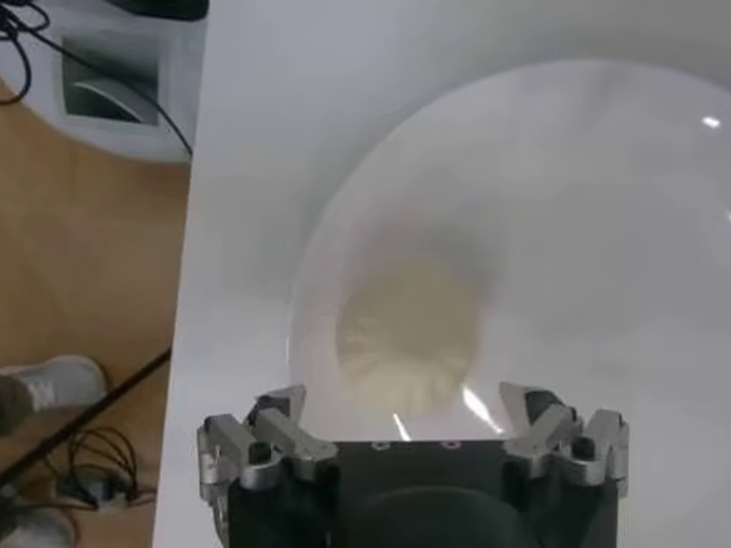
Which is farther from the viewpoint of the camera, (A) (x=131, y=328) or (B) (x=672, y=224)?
(A) (x=131, y=328)

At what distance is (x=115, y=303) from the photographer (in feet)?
3.723

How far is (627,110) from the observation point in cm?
24.6

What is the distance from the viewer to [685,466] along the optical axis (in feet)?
0.874

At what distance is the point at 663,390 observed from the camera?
265mm

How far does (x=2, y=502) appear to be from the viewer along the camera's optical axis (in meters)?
1.107

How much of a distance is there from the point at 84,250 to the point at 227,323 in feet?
3.275

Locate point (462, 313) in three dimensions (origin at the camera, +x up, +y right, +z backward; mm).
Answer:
(-22, 54, -276)

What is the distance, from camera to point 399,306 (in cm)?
27.8

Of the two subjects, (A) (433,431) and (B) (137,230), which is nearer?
(A) (433,431)

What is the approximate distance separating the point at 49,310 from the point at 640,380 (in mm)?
1254

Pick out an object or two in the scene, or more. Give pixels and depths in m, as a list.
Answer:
- cream-white round bun (408,335): 0.279 m

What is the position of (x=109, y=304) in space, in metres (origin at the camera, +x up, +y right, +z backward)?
(-0.070, -0.581, -1.137)

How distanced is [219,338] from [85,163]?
1.003 meters

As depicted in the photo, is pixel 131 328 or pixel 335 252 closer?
pixel 335 252

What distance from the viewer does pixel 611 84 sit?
9.61 inches

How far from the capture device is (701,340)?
260 mm

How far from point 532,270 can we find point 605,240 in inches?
1.64
